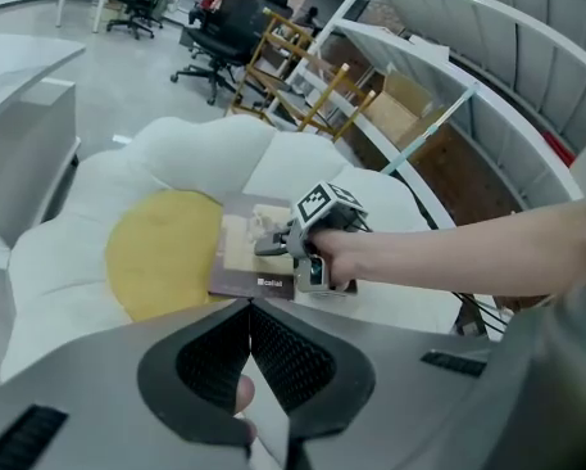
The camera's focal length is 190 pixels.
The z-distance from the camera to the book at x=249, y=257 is 37.8 centimetres.
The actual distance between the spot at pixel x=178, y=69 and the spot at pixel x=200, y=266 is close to 201.5 centimetres.
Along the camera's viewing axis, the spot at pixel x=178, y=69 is 121.2 centimetres out.
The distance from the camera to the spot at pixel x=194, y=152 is 40.8 centimetres.
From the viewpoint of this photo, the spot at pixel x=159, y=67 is 105.0 centimetres away.
